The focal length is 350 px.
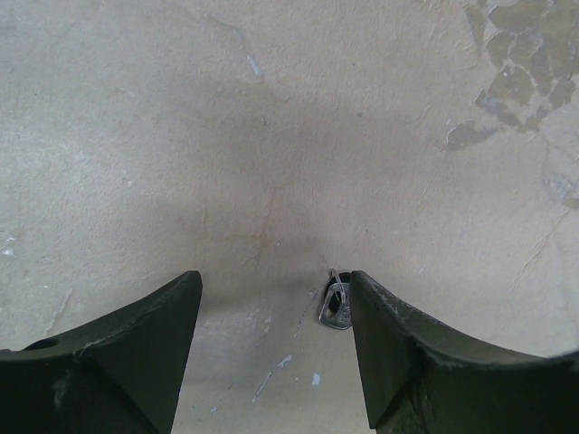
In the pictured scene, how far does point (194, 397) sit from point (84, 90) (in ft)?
0.467

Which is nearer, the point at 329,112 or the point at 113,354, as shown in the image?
the point at 113,354

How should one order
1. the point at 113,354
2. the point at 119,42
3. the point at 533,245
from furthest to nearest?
1. the point at 533,245
2. the point at 119,42
3. the point at 113,354

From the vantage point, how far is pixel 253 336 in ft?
0.560

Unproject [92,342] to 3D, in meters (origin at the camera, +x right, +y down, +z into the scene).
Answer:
(-0.042, 0.026, 0.073)

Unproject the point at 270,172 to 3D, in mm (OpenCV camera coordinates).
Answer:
(-11, -22, 159)

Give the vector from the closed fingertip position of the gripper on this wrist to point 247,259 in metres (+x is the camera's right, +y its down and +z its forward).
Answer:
(-0.013, -0.006, 0.015)

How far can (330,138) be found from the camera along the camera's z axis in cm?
16.5

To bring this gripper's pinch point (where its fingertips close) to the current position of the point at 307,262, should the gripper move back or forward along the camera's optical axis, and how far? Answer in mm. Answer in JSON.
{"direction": "forward", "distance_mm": 24}

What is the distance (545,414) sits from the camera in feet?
0.141

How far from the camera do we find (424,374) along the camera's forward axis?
0.230 ft

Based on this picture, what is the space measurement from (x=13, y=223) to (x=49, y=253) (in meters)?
0.017

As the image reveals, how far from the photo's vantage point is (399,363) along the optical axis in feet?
0.281

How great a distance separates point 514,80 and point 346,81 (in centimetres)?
10.0

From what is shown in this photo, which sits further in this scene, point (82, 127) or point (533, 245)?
point (533, 245)

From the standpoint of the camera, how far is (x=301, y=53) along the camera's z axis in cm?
15.5

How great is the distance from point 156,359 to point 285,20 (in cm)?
14.0

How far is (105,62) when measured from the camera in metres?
0.134

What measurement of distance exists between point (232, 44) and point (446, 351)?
5.38 inches

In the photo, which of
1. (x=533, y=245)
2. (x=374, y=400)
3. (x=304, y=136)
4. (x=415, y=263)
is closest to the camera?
(x=374, y=400)

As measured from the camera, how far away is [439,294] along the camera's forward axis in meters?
0.199

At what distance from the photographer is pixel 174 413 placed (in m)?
0.115

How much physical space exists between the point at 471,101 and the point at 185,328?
17.7cm

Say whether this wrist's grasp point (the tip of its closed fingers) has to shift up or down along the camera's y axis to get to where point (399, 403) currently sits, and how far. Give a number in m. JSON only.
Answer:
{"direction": "down", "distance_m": 0.020}

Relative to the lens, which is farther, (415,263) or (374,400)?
(415,263)

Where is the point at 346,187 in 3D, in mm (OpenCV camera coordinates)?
(26, -16, 172)

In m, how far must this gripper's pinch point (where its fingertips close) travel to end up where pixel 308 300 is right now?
0.035
